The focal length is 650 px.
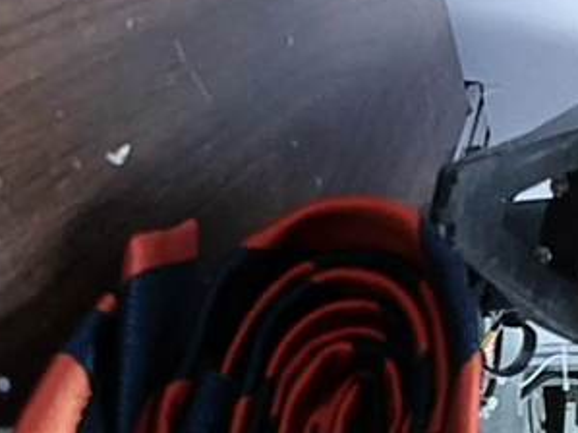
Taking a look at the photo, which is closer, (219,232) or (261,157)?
(219,232)

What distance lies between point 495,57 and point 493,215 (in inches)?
16.24

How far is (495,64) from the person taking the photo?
1.679 feet

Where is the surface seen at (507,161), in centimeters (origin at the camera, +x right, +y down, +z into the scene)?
(4.8, -1.2, 13.6)

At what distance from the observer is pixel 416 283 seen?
9.3 cm

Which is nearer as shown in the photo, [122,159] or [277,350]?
[277,350]

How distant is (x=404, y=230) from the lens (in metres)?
0.097

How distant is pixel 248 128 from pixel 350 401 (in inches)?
3.43

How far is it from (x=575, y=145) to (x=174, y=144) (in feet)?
0.312

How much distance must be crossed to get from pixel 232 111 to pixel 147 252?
6.2 centimetres

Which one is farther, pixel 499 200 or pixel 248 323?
pixel 499 200

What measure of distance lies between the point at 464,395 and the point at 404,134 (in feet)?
0.734

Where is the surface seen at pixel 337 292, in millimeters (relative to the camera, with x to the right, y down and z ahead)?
(8, 12, 101)

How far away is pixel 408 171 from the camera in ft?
0.953

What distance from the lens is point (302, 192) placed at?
7.25 inches

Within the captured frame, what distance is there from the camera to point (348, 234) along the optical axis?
0.341 feet

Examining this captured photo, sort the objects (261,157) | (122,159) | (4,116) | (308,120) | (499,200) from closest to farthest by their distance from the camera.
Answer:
1. (4,116)
2. (122,159)
3. (499,200)
4. (261,157)
5. (308,120)

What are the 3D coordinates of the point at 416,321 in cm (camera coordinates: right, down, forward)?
(1.8, 1.4, 8.8)

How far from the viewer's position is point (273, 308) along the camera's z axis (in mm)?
98

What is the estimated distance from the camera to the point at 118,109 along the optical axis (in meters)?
0.115

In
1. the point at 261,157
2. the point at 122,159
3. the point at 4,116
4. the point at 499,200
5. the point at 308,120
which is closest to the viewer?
the point at 4,116

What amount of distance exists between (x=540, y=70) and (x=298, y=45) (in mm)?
378

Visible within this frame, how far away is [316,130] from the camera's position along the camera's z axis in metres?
0.198
